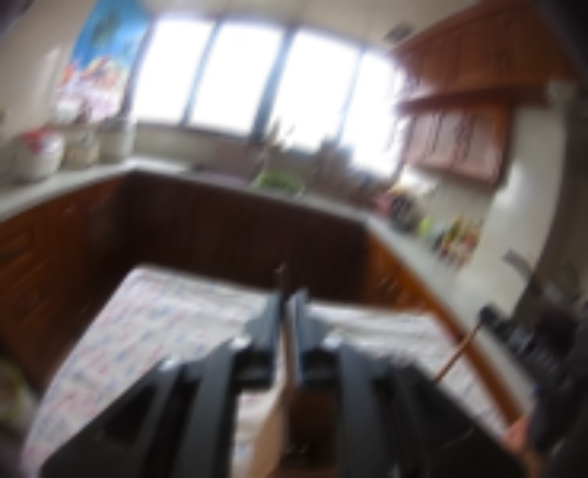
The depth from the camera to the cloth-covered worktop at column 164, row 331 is 29.9 centimetres.
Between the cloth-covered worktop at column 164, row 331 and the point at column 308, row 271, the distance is 114.8 centimetres.
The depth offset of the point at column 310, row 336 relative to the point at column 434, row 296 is -58.9 centimetres.
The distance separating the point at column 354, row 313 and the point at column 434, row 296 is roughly 39.2 centimetres.
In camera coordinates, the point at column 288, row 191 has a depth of 149.6 centimetres.
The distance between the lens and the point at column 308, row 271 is 140.7 centimetres.
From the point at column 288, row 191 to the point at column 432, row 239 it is 96.8 centimetres.
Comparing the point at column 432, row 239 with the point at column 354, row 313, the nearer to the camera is the point at column 354, row 313.
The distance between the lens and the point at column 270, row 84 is 162.7 centimetres.
